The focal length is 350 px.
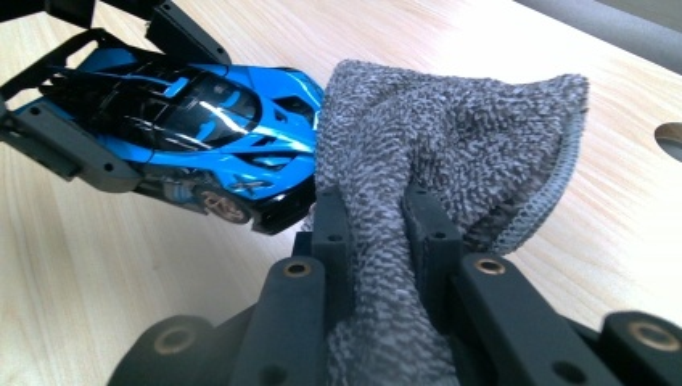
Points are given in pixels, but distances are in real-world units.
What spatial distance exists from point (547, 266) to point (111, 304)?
0.257 meters

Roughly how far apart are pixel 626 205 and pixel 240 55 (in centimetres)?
34.5

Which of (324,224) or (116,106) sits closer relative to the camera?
(324,224)

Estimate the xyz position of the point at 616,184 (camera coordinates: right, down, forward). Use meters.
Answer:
(0.193, -0.006, 0.243)

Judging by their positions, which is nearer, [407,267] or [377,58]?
[407,267]

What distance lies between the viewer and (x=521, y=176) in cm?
10.8

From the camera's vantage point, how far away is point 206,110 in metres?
0.135

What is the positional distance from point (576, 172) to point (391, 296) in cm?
23.8

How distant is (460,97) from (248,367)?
11.2 cm

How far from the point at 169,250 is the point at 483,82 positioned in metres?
0.200

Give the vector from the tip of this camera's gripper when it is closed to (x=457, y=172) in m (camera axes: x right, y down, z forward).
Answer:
(0.029, -0.013, 0.001)

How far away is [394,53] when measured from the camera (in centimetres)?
34.3

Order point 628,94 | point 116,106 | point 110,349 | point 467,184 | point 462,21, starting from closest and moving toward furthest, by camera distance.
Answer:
point 467,184 → point 116,106 → point 110,349 → point 628,94 → point 462,21

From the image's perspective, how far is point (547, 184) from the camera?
0.360 ft

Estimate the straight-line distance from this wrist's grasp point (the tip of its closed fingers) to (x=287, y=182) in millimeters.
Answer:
29

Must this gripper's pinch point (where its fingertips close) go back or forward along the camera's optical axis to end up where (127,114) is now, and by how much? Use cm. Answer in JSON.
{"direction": "forward", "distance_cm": 2.1}

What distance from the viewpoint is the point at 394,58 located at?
1.108 ft

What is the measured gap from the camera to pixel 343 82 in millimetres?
138

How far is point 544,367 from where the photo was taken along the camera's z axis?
0.046 meters

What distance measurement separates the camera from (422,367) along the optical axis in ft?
0.220

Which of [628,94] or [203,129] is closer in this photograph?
[203,129]

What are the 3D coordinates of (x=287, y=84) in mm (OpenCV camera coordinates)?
(-22, -44, 143)

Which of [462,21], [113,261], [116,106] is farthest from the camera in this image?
[462,21]

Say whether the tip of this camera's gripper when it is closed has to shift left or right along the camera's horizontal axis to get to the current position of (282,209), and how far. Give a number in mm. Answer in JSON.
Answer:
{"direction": "left", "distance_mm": 28}

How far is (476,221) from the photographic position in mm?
107

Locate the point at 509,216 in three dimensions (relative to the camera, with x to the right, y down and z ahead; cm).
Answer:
(5.2, 0.7, 10.8)

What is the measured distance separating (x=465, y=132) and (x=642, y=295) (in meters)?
0.167
